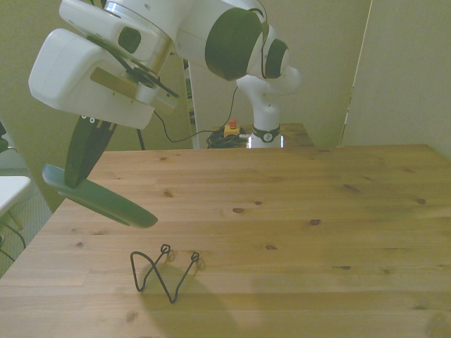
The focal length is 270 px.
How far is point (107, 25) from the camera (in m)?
0.256
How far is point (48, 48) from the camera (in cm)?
25.2
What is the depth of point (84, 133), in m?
0.333
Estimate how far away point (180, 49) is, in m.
0.401
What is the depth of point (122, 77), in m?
0.328
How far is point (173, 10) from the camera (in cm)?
31.8
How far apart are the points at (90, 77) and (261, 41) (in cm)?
23.3
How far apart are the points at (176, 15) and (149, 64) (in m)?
0.068
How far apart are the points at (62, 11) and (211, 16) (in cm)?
17.8
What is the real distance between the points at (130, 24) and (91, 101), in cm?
9.0
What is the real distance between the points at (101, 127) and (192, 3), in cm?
19.1
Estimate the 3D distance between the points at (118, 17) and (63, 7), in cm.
5.0
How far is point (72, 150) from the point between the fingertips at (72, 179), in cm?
4.4
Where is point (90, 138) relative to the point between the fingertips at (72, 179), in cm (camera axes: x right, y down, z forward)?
3.6, -5.2, -2.6
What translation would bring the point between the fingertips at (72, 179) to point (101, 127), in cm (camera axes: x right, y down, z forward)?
4.5, -6.6, -1.7
